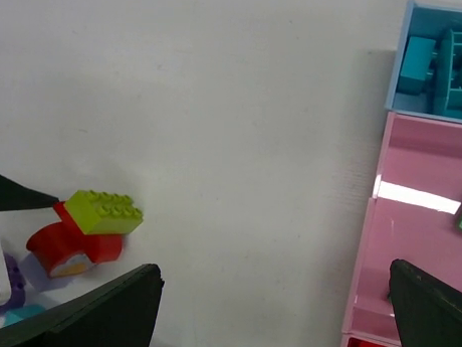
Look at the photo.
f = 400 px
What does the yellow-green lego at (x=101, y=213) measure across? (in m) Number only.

0.034

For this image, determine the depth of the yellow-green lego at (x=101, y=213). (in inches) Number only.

12.4

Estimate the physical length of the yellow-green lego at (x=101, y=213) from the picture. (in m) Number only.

0.065

